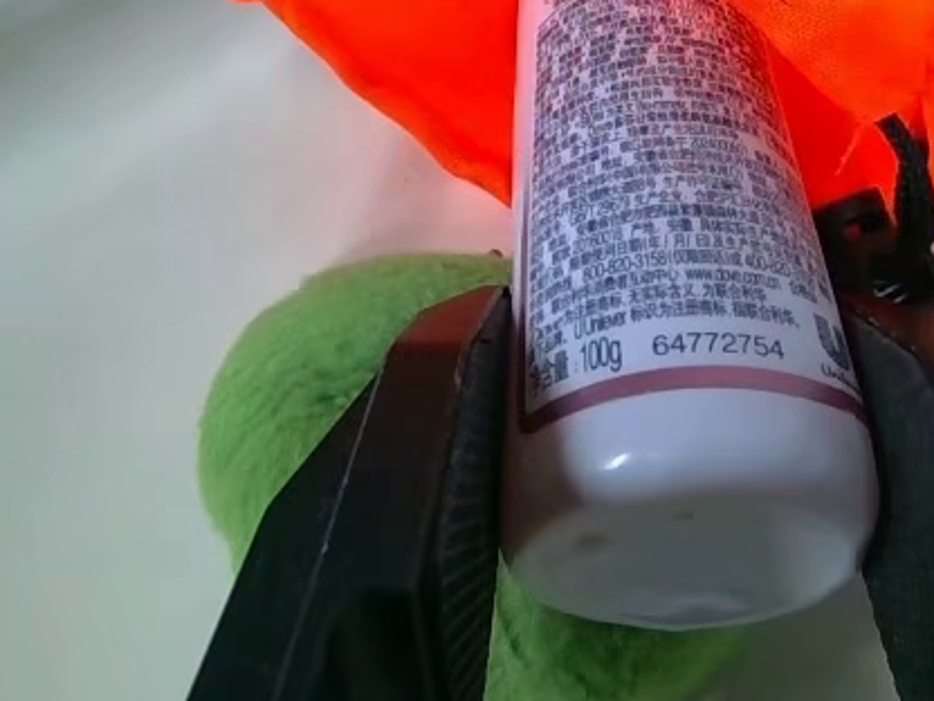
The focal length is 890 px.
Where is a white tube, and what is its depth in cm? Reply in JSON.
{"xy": [692, 468], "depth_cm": 7.0}
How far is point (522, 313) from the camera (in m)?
0.088
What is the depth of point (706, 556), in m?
0.076
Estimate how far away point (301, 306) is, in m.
0.118
